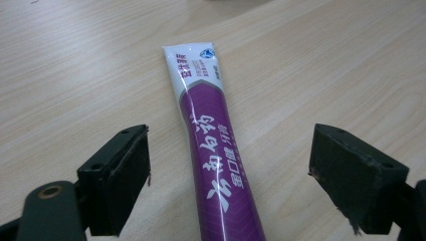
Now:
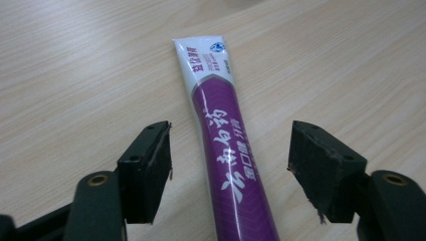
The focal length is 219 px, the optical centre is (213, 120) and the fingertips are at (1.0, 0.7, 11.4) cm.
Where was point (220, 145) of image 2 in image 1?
[206, 151]
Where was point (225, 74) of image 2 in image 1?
[214, 80]
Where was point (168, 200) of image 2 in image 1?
[154, 210]
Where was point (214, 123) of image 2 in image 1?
[201, 128]
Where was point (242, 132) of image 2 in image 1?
[230, 137]
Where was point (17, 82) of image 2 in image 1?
[3, 92]
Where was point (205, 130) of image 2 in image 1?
[192, 136]
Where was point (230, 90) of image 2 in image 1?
[219, 96]
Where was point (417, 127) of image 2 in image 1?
[412, 130]
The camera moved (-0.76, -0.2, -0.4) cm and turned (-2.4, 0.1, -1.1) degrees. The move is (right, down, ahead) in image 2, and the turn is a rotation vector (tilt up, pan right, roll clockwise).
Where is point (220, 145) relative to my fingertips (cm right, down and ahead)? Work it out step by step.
Match in image 1: (206, 151)
Lens distortion: small
Without the rotation = (206, 151) rotated by (2.4, -0.1, 1.1) degrees = (205, 142)
Parallax in x = 205 - 220 = -15 px
Pixels from centre = 205 - 213 = -8 px
Depth = (focal length × move right - pixels from centre × move ahead) / parallax = (219 × (-0.76) - (-8) × (-0.4)) / (-15) = (-166.44 - 3.2) / (-15) = -169.64 / (-15) = 11.3 cm
Right of the camera = (x - centre x) × depth / focal length = (220 - 213) × 11.3 / 219 = 0.4 cm
Down from the camera = (y - centre y) × depth / focal length = (145 - 120) × 11.3 / 219 = 1.3 cm
Offset = (right, down, depth) - fingertips = (0.4, 1.3, 11.3) - (1.0, 0.7, 11.4) = (-0.6, 0.6, -0.1) cm
Between the fingers? yes
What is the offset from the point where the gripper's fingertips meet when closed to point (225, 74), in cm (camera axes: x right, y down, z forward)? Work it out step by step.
Match in image 1: (214, 80)
Lens distortion: small
Without the rotation = (214, 80) rotated by (2.4, -0.1, 1.1) degrees = (214, 70)
Parallax in x = 214 - 225 = -11 px
Pixels from centre = 214 - 213 = 1 px
Depth = (focal length × move right - pixels from centre × move ahead) / parallax = (219 × (-0.76) - 1 × (-0.4)) / (-11) = (-166.44 - (-0.4)) / (-11) = -166.04 / (-11) = 15.1 cm
Right of the camera = (x - centre x) × depth / focal length = (225 - 213) × 15.1 / 219 = 0.8 cm
Down from the camera = (y - centre y) × depth / focal length = (74 - 120) × 15.1 / 219 = -3.2 cm
Offset = (right, down, depth) - fingertips = (0.8, -3.2, 15.1) - (1.0, 0.7, 11.4) = (-0.2, -3.9, 3.7) cm
Between the fingers? no
